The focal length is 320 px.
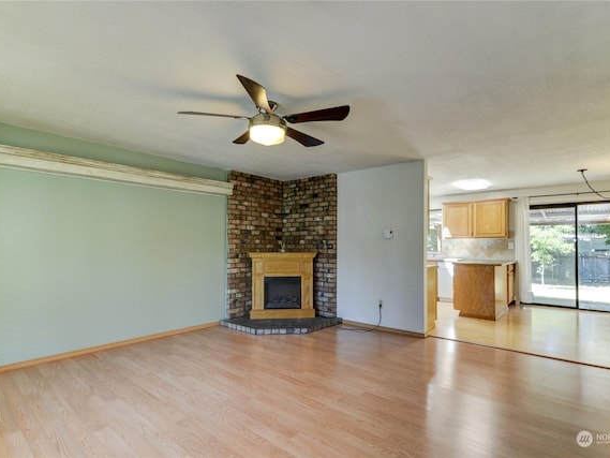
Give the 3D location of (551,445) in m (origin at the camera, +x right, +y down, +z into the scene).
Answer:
(1.50, 1.31, 1.90)

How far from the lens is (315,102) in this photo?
2.58 m

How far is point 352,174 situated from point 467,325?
2931 mm

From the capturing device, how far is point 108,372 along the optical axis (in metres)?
3.07

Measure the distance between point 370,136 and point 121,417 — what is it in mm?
3239

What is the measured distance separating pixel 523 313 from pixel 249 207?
17.1 ft

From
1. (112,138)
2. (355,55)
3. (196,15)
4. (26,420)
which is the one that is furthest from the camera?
(112,138)

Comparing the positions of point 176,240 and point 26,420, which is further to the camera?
point 176,240

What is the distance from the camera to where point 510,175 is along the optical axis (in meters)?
5.18

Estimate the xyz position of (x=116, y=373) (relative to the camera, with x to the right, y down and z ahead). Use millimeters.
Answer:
(-1767, 1360, 3049)

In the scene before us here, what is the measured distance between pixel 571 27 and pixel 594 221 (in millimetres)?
5942

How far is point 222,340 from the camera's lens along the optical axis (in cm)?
409

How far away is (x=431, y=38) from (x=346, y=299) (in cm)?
394

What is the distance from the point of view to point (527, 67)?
2.00m

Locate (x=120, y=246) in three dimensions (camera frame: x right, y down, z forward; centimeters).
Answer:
(-221, 21, 389)

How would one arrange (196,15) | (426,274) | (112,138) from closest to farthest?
1. (196,15)
2. (112,138)
3. (426,274)

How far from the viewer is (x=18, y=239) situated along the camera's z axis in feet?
10.6

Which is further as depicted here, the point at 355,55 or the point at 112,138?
the point at 112,138

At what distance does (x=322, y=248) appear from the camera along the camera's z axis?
531 centimetres

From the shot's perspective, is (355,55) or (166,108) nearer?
(355,55)

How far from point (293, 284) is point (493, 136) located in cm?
340

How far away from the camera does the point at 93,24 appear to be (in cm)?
171

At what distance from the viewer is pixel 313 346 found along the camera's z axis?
3.83m
